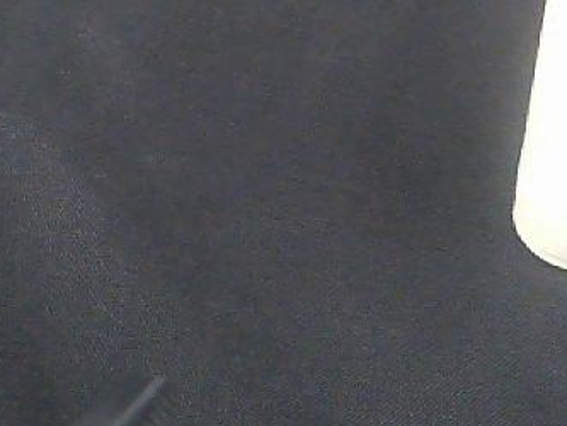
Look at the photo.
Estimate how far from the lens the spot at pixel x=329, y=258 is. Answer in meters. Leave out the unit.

0.432

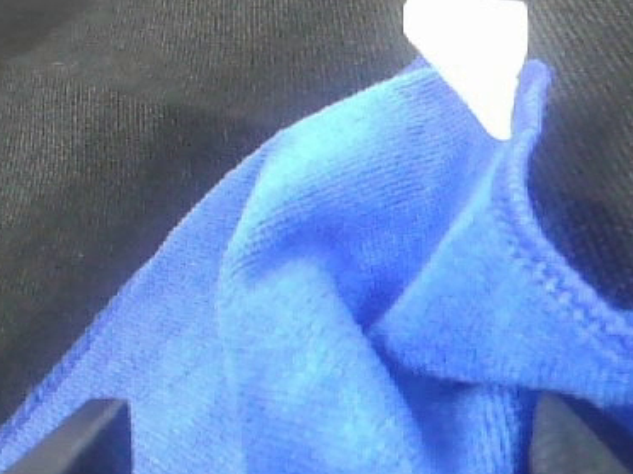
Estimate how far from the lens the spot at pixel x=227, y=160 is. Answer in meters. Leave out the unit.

0.193

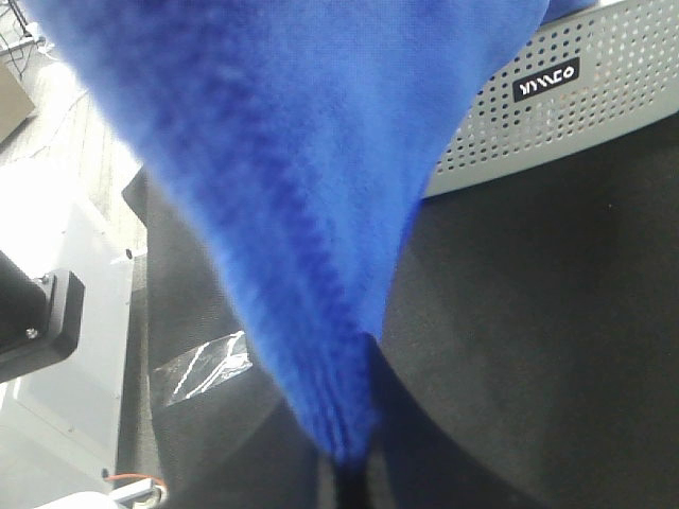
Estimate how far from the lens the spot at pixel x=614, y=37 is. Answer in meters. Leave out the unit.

0.381

